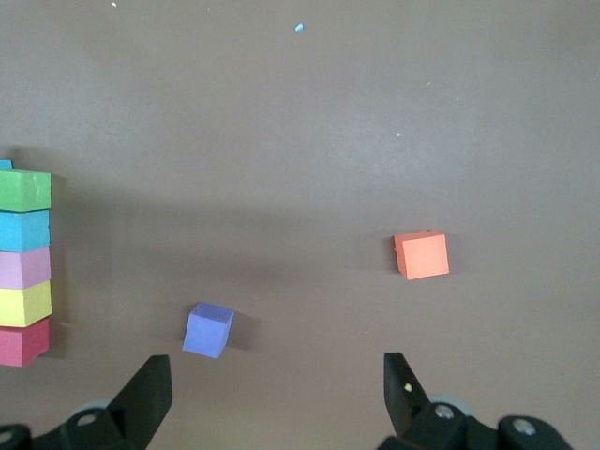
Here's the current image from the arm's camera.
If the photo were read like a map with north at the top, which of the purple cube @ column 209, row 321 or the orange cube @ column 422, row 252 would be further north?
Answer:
the orange cube
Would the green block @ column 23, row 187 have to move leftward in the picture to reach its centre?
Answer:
no
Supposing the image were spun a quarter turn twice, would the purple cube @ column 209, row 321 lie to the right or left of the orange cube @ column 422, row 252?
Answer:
right
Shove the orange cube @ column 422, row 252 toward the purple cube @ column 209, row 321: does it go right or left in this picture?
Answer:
left
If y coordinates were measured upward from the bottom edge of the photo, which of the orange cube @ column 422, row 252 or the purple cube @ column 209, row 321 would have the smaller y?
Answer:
the purple cube
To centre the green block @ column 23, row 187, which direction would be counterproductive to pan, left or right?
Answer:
right
